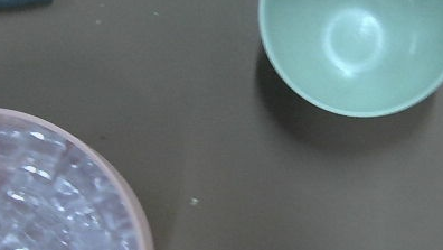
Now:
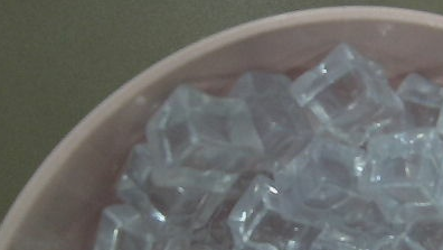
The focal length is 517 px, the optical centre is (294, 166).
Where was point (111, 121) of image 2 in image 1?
out of view
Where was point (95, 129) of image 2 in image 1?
out of view
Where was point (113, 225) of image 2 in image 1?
out of view
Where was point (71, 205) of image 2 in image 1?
out of view
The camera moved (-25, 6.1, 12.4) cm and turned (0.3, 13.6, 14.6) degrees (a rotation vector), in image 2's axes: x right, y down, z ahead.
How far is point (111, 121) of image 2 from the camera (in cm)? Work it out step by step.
In image 1: out of view, so can't triangulate
Depth ≈ 12.2 cm
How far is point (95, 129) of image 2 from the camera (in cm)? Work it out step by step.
In image 1: out of view, so can't triangulate
Depth ≈ 11.9 cm
